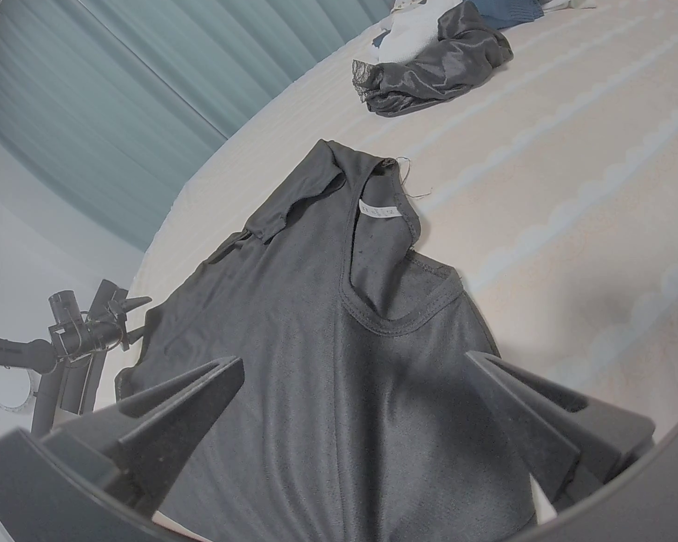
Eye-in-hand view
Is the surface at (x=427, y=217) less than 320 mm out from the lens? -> yes
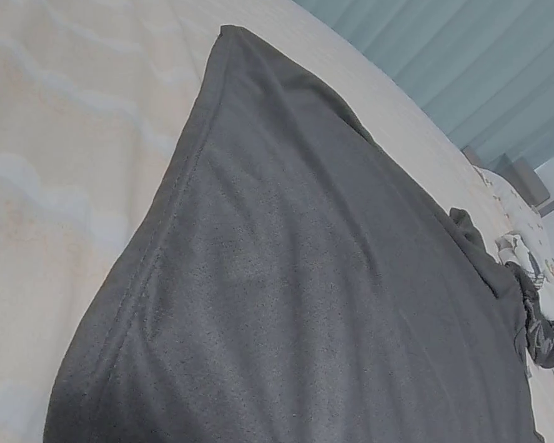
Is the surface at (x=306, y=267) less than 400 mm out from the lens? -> yes
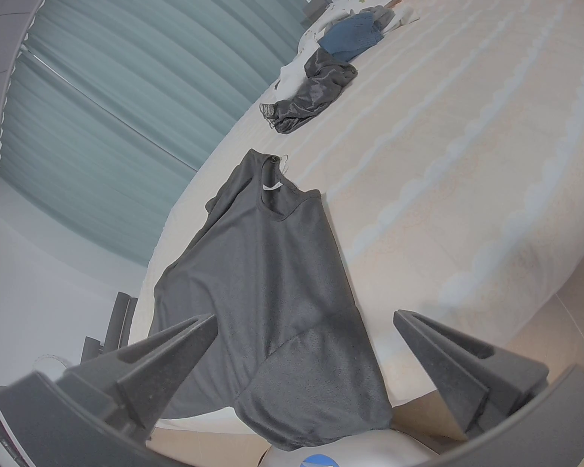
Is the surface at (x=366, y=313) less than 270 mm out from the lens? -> yes
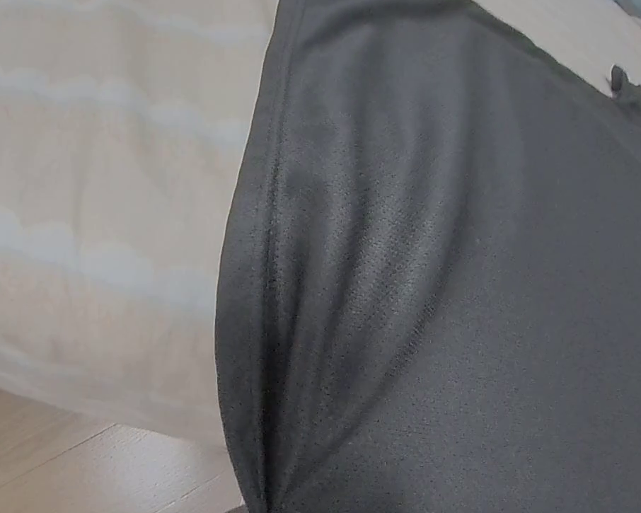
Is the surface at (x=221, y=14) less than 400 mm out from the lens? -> yes
